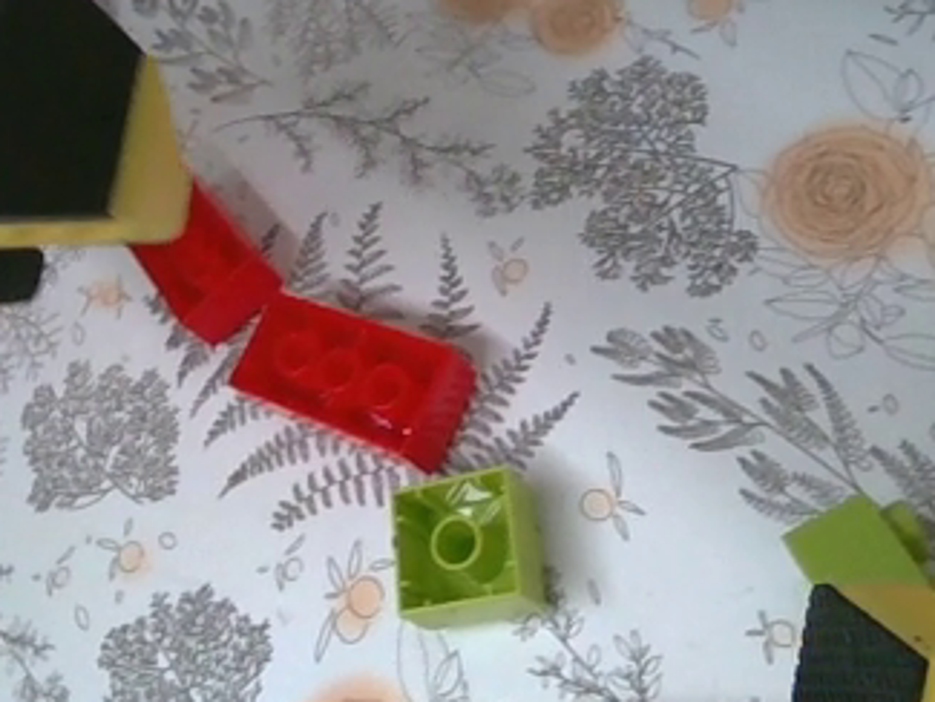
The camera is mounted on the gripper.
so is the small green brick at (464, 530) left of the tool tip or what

no

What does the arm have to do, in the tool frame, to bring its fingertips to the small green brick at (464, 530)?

1.0 in to the right, 4.6 in down, 5.9 in forward

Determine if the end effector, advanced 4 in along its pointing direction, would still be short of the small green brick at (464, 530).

yes

